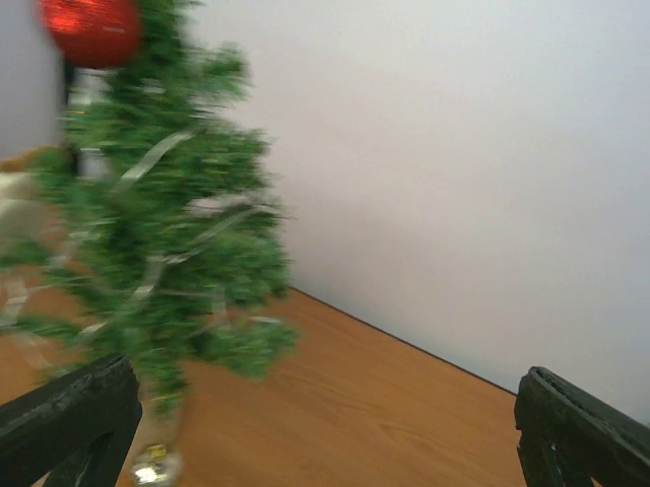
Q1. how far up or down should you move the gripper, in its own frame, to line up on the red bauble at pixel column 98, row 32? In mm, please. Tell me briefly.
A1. It's 75 mm up in the gripper's frame.

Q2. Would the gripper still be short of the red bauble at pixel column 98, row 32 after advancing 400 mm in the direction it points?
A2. no

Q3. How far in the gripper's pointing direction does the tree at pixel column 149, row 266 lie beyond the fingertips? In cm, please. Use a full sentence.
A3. Depth-wise, along the approach, the tree at pixel column 149, row 266 lies in front of the fingers by 16.1 cm.

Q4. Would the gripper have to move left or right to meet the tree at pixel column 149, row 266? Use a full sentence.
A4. Relative to my fingers, the tree at pixel column 149, row 266 is on my left.

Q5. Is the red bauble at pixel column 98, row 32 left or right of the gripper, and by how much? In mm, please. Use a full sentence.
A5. The lateral offset of the red bauble at pixel column 98, row 32 from the gripper fingertips is 119 mm left.

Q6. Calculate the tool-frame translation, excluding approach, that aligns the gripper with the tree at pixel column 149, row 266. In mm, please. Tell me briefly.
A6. It's 123 mm left and 67 mm down.

